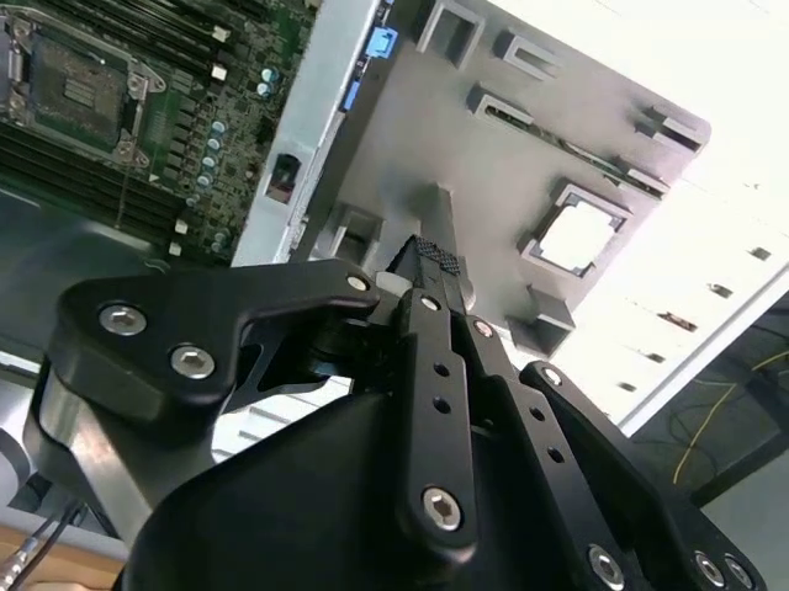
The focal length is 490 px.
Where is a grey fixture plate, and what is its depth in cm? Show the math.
Position in the image: (423, 138)
Endpoints: (376, 103), (626, 241)
Size in the image = sqrt((626 - 376)^2 + (241 - 103)^2) = 286 px
Actual size ≈ 21.3 cm
Distance = focal length * actual size / size in the image = 490 * 21.3 / 286 = 36.5 cm
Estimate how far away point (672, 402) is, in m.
1.532
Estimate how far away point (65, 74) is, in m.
0.312
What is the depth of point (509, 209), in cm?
36.3
